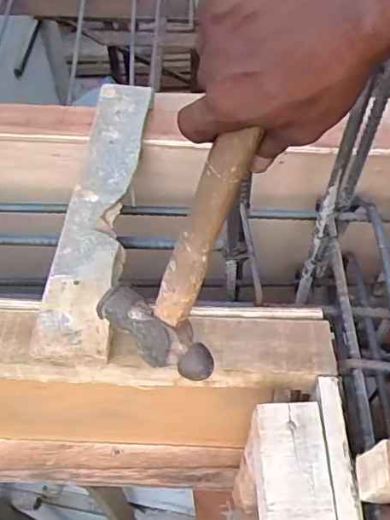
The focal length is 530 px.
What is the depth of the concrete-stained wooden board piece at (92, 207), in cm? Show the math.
Edges: (115, 84), (68, 360)
True size ≈ 29.3 cm
Size in pixels = √((115 − 68)² + (360 − 84)²) = 280 px
Depth = focal length × true size ÷ size in pixels = 530 × 29.3 ÷ 280 = 55.5 cm
